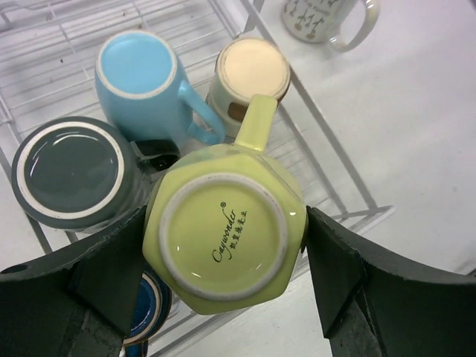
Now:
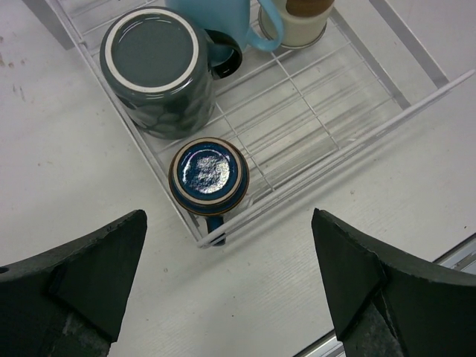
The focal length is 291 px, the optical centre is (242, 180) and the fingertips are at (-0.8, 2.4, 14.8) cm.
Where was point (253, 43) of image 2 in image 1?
[196, 136]
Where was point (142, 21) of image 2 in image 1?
[64, 136]
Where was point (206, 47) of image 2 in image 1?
[135, 163]
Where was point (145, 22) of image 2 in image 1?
[67, 137]
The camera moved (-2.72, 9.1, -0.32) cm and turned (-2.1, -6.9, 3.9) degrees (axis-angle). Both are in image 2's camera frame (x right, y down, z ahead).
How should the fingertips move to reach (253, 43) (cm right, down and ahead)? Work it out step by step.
Match in image 1: (196, 136)
Lens distortion: small
Without the rotation = (196, 136) rotated by (2.1, 6.9, -3.9) degrees = (228, 128)
Shift in y = 128 - 43 = 85 px
Pixels from centre = 128 - 180 = -52 px
Depth = (focal length * move down - pixels from centre * move ahead) / shift = (291 * 9.1 - (-52) * (-0.32)) / 85 = (2648.1 - 16.64) / 85 = 2631.46 / 85 = 31.0 cm
Right of the camera: about 1.1 cm
Down from the camera: about -14.7 cm
From the fingertips = (right, down, depth) - fingertips = (1.1, -14.7, 31.0) - (-0.8, 2.4, 14.8) = (1.9, -17.1, 16.2) cm
Would closing now pinch that exact spot? no
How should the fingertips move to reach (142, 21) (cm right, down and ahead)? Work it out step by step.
Match in image 1: (64, 136)
Lens distortion: small
Without the rotation = (64, 136) rotated by (2.1, 6.9, -3.9) degrees = (106, 139)
Shift in y = 139 - 21 = 118 px
Pixels from centre = 139 - 180 = -41 px
Depth = (focal length * move down - pixels from centre * move ahead) / shift = (291 * 9.1 - (-41) * (-0.32)) / 118 = (2648.1 - 13.12) / 118 = 2634.98 / 118 = 22.3 cm
Right of the camera: about -7.8 cm
Down from the camera: about -12.3 cm
From the fingertips = (right, down, depth) - fingertips = (-7.8, -12.3, 22.3) - (-0.8, 2.4, 14.8) = (-7.0, -14.7, 7.5) cm
Would closing now pinch that exact spot? no
